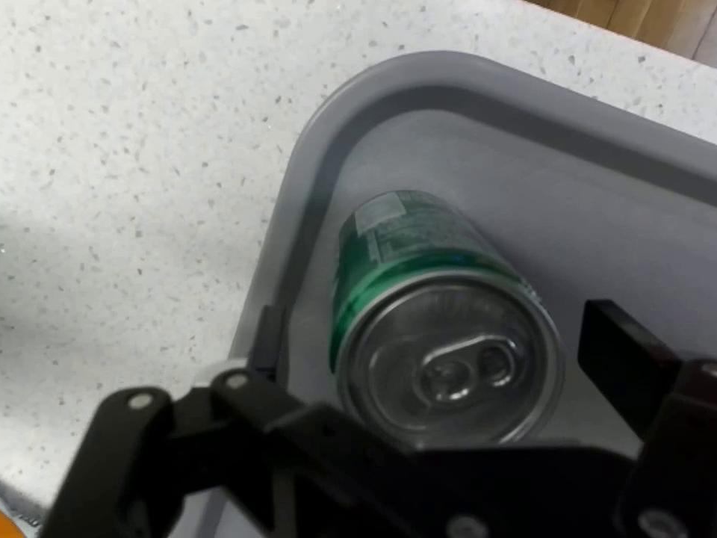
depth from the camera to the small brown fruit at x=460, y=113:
small brown fruit not visible
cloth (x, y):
not in view
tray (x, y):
x=633, y=246
